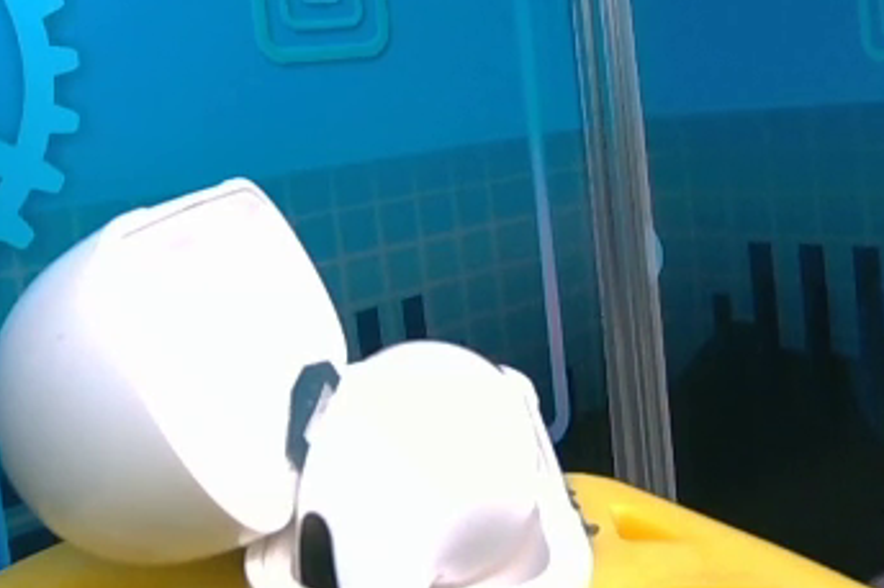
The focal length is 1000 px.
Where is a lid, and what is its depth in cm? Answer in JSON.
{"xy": [147, 360], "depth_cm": 6.2}
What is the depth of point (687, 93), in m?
0.828
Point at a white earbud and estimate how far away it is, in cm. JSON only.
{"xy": [417, 501], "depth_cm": 6.5}
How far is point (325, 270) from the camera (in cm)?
70.3
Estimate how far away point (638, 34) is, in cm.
85.9
